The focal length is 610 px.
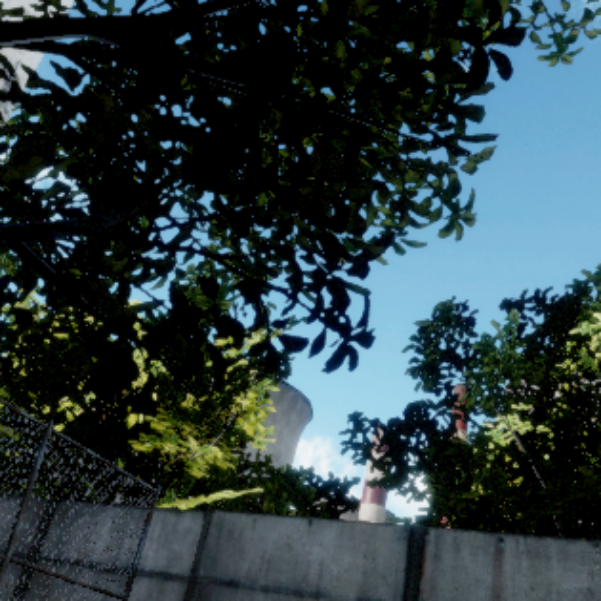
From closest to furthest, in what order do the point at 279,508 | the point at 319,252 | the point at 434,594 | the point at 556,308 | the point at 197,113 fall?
the point at 197,113, the point at 319,252, the point at 434,594, the point at 556,308, the point at 279,508

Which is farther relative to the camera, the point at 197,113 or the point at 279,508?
the point at 279,508

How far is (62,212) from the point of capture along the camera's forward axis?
133 inches

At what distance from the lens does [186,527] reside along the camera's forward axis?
26.4 feet

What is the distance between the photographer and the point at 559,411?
39.8 ft

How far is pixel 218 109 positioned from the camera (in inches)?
116

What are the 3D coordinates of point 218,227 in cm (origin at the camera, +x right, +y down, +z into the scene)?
(-58, -47, 447)

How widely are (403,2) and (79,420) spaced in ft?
32.7

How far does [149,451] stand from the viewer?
1060 centimetres

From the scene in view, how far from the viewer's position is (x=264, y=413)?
11.4m

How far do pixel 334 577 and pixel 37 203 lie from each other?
5.35 metres

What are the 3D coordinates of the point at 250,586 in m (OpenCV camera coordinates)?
(-0.62, 3.58, 7.09)

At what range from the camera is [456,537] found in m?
6.56

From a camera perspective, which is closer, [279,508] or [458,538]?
[458,538]

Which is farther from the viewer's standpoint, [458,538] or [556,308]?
[556,308]

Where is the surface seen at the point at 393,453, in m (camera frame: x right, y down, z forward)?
(1.90, 3.18, 12.11)

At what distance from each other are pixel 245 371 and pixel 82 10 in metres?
6.90

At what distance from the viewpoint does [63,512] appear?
898 cm

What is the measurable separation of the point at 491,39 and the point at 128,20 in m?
1.61

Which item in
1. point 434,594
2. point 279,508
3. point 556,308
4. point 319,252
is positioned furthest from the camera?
point 279,508

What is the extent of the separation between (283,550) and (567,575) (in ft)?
10.7

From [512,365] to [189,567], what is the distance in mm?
6465

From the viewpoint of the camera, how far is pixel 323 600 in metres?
6.68
